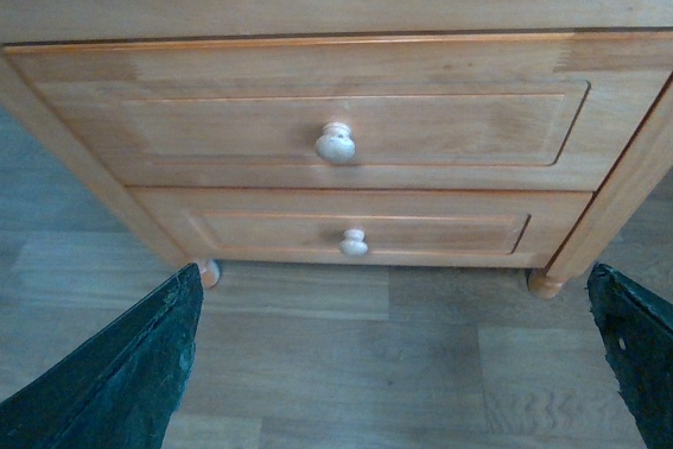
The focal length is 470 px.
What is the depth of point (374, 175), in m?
0.341
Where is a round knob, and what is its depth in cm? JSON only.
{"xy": [336, 146], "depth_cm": 28.6}
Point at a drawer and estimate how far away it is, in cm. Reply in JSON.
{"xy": [412, 228], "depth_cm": 40.9}
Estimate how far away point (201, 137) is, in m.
0.319
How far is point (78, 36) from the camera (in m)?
0.254
